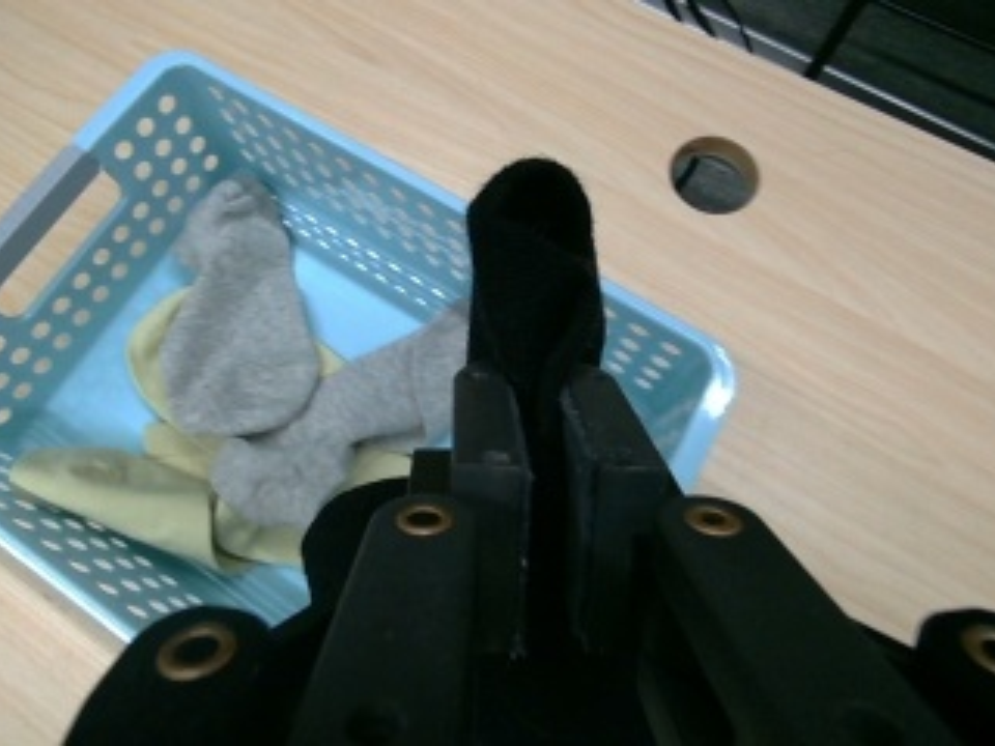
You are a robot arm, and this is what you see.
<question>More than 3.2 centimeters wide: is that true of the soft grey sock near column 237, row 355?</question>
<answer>Yes.</answer>
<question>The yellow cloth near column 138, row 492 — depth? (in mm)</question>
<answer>About 288 millimeters.</answer>
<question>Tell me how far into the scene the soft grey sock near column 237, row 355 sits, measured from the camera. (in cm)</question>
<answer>About 33.1 centimeters.</answer>
